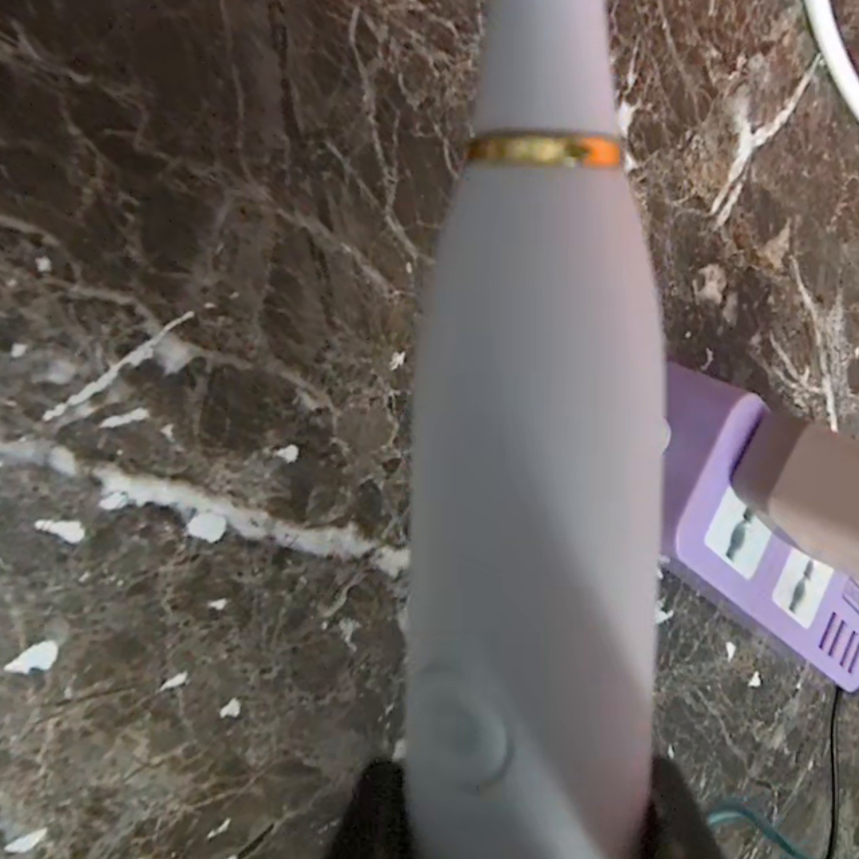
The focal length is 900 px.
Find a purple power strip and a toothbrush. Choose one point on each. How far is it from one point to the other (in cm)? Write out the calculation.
Purple power strip: pixel (727, 550), depth ≈ 25.9 cm
Toothbrush: pixel (539, 311), depth ≈ 7.4 cm
Gap in the image plane ≈ 8.9 cm
Depth gap = 25.9 - 7.4 = 18.5 cm
Total distance = √(gap in the image plane² + depth gap²) = √(8.9² + 18.5²) = 20.5 cm
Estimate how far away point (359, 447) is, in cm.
20.3
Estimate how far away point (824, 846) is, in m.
0.429
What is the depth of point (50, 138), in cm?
15.0
